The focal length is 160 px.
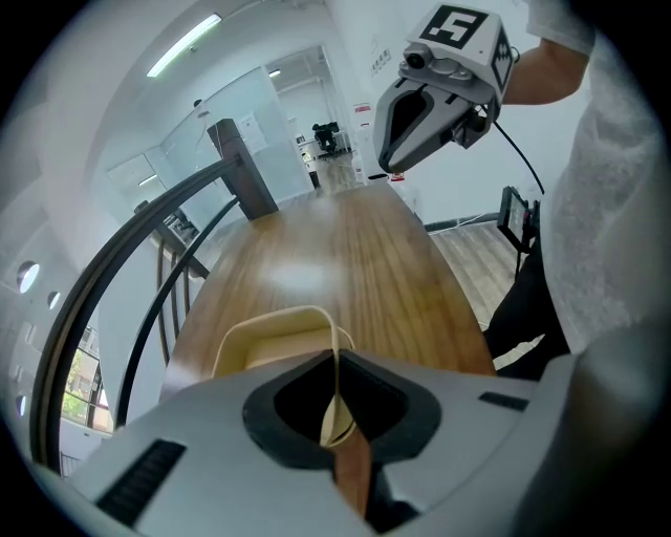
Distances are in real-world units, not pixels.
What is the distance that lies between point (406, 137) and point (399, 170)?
3.3 cm

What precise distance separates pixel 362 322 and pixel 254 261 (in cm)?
32.4

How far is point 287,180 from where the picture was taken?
2.931 metres

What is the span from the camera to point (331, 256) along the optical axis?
0.319 m

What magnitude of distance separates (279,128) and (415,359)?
3537mm

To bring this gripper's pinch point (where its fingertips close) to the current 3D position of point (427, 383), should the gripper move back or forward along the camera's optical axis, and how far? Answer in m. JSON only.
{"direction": "back", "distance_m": 0.055}

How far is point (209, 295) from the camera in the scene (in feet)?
1.182

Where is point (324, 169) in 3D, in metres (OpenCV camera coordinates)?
(-0.302, -2.928, 4.034)

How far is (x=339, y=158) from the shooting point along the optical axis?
4517 millimetres

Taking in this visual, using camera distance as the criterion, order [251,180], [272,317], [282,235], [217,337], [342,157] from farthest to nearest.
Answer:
[342,157]
[251,180]
[282,235]
[217,337]
[272,317]

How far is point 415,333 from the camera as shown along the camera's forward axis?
183 millimetres

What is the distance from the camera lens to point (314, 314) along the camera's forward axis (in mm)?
143

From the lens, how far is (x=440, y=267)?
0.756 ft

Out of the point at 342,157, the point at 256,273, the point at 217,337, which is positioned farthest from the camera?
the point at 342,157

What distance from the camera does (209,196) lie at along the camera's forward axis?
2.622m

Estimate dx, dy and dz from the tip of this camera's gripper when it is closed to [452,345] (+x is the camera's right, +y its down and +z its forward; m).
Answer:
(0.135, 0.036, 0.048)

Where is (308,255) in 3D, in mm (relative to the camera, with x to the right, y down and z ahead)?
(-58, -37, 343)

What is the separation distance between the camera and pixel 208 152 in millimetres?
2052

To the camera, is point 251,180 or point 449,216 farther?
point 449,216

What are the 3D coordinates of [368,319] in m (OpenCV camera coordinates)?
(0.047, 0.066, 0.214)

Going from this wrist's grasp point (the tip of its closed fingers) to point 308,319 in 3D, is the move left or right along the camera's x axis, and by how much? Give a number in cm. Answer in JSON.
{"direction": "left", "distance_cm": 3.3}

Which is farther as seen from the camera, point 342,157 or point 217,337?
point 342,157

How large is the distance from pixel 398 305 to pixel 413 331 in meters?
0.042

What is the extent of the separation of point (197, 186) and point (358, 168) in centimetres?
260.7

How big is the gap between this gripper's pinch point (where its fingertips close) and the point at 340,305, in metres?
0.131

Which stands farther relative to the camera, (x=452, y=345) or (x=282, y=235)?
(x=282, y=235)

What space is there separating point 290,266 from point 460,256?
1405mm
